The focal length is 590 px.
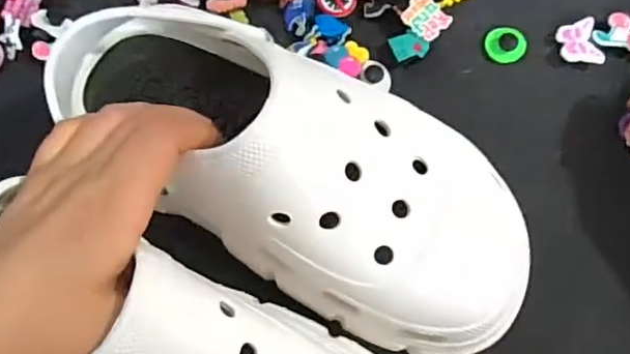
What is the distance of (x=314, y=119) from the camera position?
256 millimetres

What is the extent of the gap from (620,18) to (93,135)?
0.309 metres

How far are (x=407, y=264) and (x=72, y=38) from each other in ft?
0.616

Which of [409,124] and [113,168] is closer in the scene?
[113,168]

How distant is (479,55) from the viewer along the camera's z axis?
0.369 meters

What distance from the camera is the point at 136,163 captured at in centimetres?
24.2

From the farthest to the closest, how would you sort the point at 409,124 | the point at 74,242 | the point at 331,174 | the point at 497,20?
the point at 497,20 → the point at 409,124 → the point at 331,174 → the point at 74,242

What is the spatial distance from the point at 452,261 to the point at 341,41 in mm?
171

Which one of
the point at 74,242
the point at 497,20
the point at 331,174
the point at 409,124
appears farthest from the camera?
the point at 497,20

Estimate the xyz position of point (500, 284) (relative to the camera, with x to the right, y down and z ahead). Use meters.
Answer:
(0.081, 0.047, 0.258)

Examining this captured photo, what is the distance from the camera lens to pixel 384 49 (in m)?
0.368

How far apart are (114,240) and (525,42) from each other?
10.59 inches

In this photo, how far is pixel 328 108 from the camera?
0.863ft

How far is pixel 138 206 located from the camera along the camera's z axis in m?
0.238

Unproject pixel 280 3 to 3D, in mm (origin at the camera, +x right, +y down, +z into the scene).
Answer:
(-22, -112, 384)

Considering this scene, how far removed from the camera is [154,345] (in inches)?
8.63

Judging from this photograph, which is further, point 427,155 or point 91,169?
point 427,155

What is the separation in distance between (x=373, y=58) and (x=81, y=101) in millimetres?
170

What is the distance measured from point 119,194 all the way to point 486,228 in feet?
0.519

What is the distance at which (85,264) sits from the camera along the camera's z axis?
0.731 feet

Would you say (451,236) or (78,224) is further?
(451,236)

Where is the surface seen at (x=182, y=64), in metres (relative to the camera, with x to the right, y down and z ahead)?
(-0.068, -0.058, 0.308)

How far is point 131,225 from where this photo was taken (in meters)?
0.235
